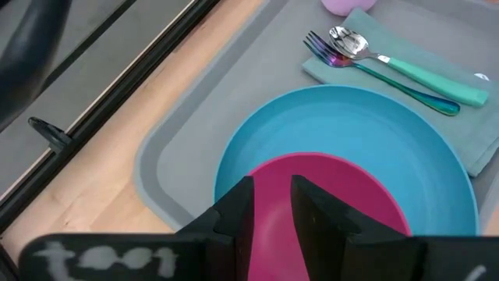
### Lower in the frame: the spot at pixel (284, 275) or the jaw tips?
the spot at pixel (284, 275)

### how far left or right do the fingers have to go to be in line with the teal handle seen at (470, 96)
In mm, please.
right: 238

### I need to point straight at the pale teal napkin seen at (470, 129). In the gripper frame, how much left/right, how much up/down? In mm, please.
right: 236, down: 26

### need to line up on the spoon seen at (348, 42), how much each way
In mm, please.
right: 122, up: 67

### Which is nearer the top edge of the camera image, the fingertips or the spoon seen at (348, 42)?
the spoon seen at (348, 42)

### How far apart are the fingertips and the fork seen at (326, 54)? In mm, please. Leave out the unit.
287

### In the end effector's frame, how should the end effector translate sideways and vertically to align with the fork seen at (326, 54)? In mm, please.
right: 91, up: 52

